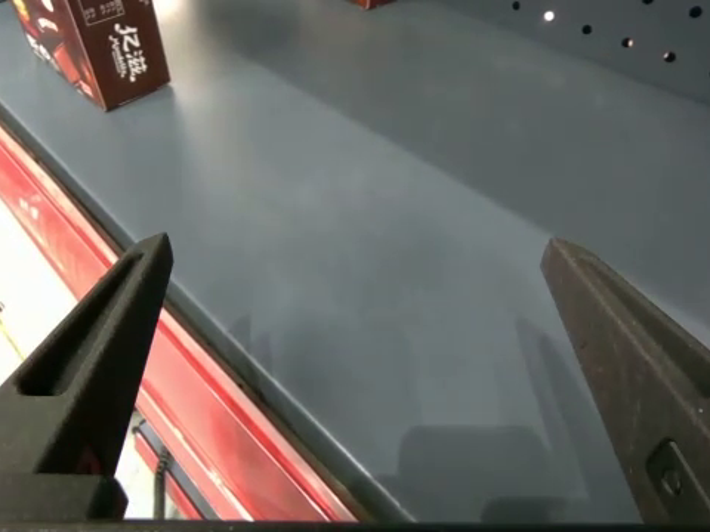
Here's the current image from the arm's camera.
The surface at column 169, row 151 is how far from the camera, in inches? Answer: 13.1 inches
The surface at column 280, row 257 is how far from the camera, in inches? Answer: 10.8 inches
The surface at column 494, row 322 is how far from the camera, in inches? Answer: 10.0 inches
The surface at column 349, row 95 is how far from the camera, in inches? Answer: 15.9 inches
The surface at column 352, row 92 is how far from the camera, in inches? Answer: 16.0 inches
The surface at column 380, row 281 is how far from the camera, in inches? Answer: 10.5 inches
